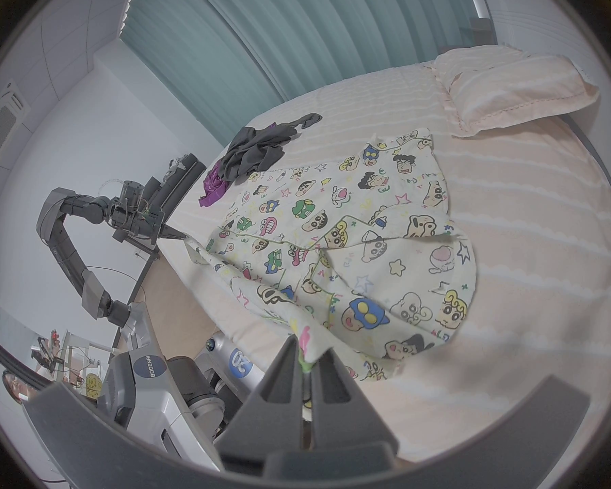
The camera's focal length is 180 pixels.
The z-distance from the camera to the point at (414, 254) is 21.2cm.
The z-distance from the camera to the point at (287, 175) is 47.8cm.
The z-distance from the camera to the point at (397, 191) is 26.1cm.
The z-distance from the camera to the point at (197, 267) is 48.9cm.
